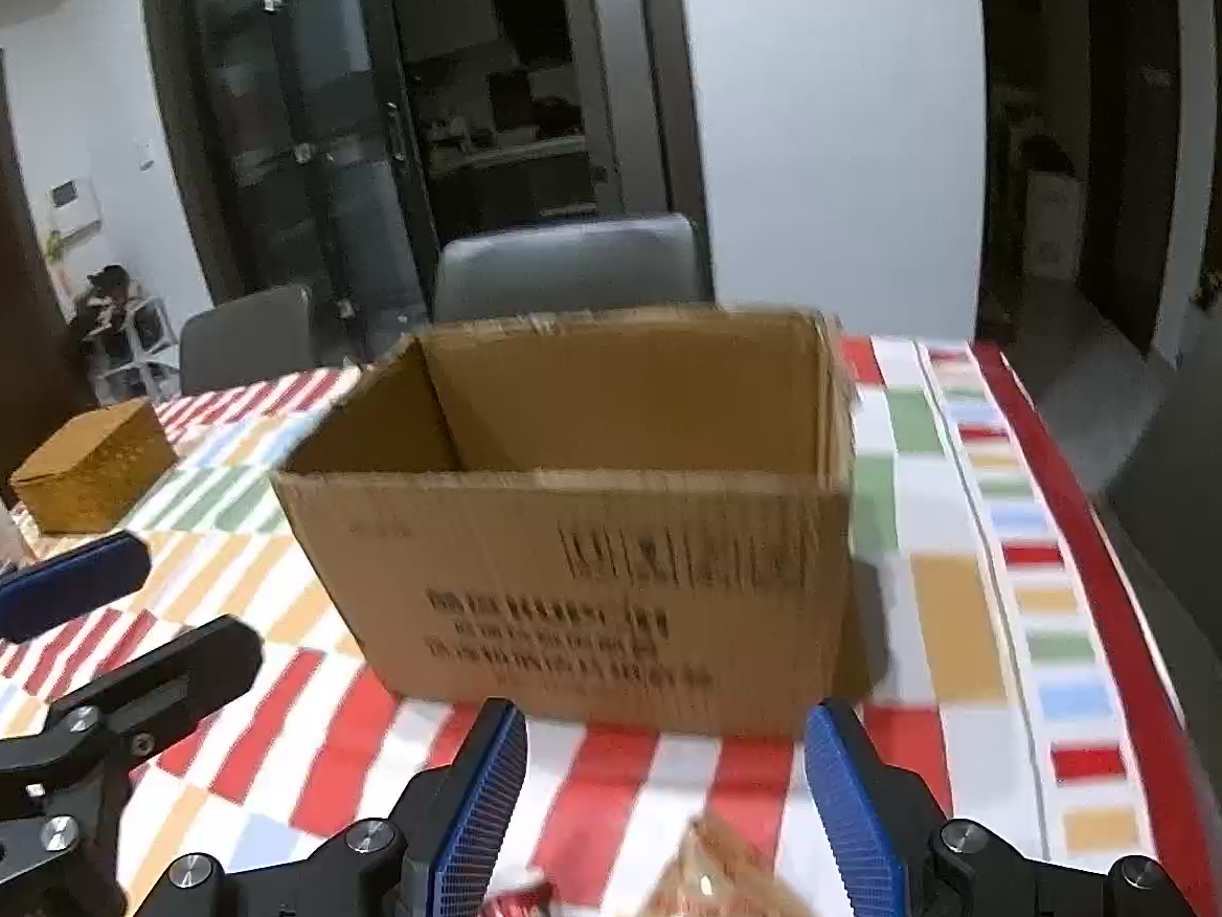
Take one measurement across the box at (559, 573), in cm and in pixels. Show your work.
Real size: about 19.9 cm
Edge pixels: (556, 716), (567, 317)
Size in pixels = sqrt((567 - 556)^2 + (716 - 317)^2) = 399 px
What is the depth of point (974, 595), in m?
0.336
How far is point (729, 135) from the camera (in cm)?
111.8
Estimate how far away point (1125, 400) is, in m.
1.822
